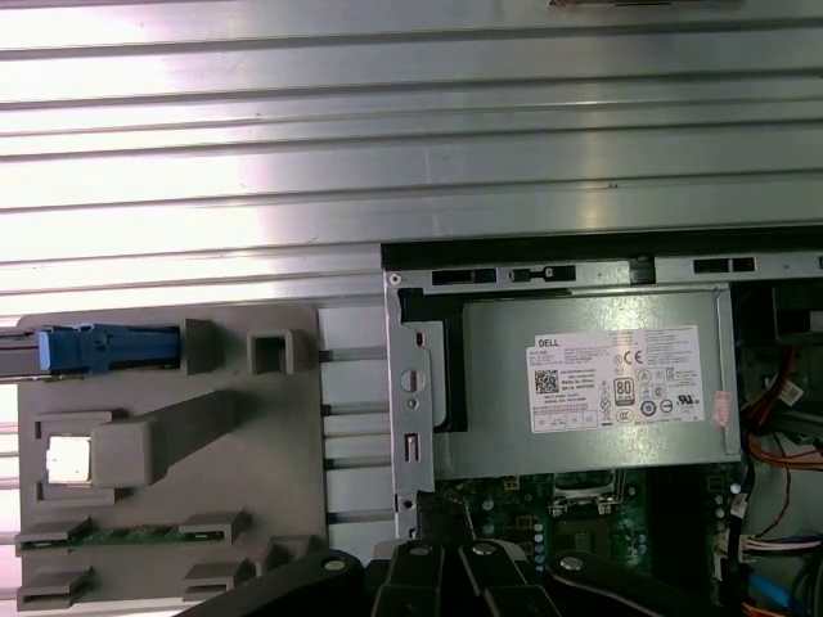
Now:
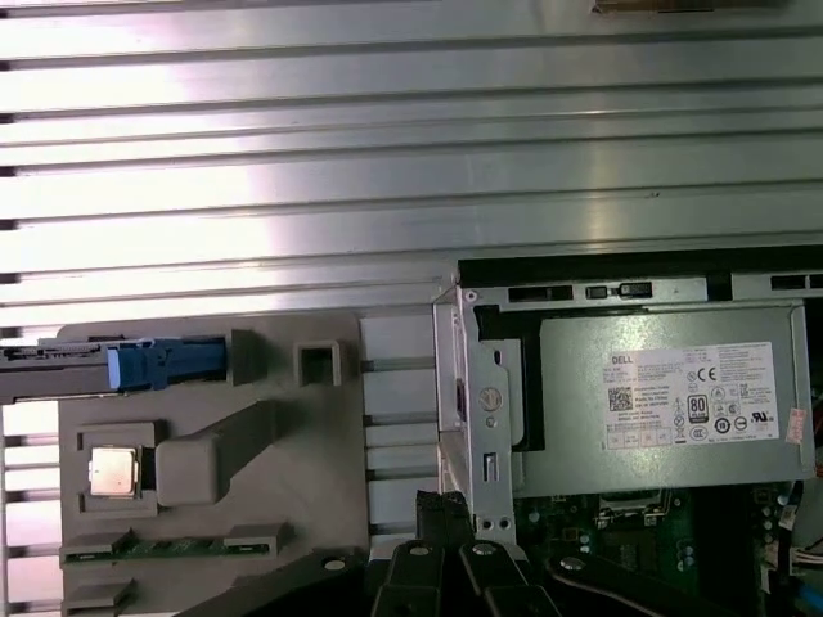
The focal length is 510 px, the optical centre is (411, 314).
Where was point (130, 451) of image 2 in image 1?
[87, 440]
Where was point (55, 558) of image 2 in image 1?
[12, 546]
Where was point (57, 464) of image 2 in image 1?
[16, 453]
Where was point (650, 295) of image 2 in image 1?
[573, 278]
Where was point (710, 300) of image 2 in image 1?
[634, 283]
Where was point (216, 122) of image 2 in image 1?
[176, 114]
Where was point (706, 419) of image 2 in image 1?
[632, 402]
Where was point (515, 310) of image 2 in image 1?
[438, 293]
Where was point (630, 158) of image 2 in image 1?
[588, 150]
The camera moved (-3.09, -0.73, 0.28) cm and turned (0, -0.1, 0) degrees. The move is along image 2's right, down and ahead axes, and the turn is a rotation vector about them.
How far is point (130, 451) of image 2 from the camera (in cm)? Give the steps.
Match in image 1: (87, 440)
Lens distortion: small
With the camera's turn undone = (87, 440) rotated by (0, 0.1, 0) degrees = (88, 440)
Disparity in x = 88 - 130 = -42 px
Pixels from centre = 88 - 411 = -323 px
Depth = (focal length * move right - pixels from centre * move ahead) / disparity = (510 * (-3.09) - (-323) * 0.28) / (-42) = (-1575.9 - (-90.44)) / (-42) = -1485.46 / (-42) = 35.4 cm
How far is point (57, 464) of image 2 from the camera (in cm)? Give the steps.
Match in image 1: (16, 453)
Lens distortion: small
With the camera's turn undone = (16, 453) rotated by (0, 0.1, 0) degrees = (17, 453)
Disparity in x = 17 - 57 = -40 px
Pixels from centre = 17 - 411 = -394 px
Depth = (focal length * move right - pixels from centre * move ahead) / disparity = (510 * (-3.09) - (-394) * 0.28) / (-40) = (-1575.9 - (-110.32)) / (-40) = -1465.58 / (-40) = 36.6 cm
